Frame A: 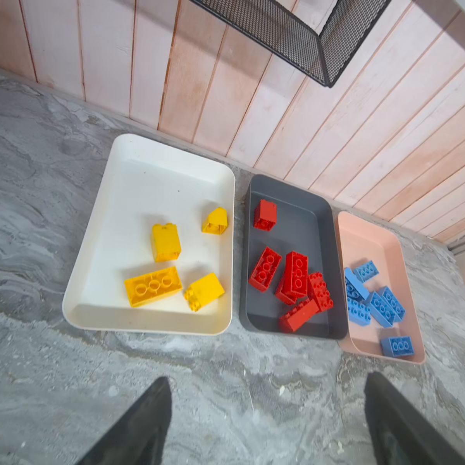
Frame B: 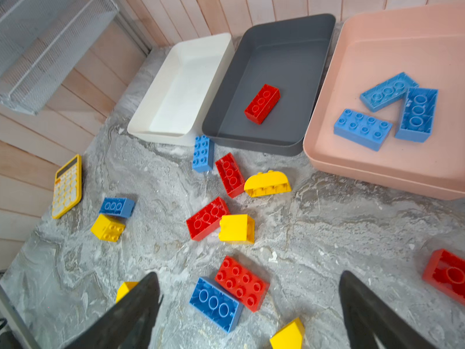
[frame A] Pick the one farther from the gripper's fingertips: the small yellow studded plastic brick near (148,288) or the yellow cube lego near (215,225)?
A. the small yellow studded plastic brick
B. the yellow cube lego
B.
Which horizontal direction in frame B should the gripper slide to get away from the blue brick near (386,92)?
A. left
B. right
A.
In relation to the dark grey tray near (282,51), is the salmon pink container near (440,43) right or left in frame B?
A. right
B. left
A.
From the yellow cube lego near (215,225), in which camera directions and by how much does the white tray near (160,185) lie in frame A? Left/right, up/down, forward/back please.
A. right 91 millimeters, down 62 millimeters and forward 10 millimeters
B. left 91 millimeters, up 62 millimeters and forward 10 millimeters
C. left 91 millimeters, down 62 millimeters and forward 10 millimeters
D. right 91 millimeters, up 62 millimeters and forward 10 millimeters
B.
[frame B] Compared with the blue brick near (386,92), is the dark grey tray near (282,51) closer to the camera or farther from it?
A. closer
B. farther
B.
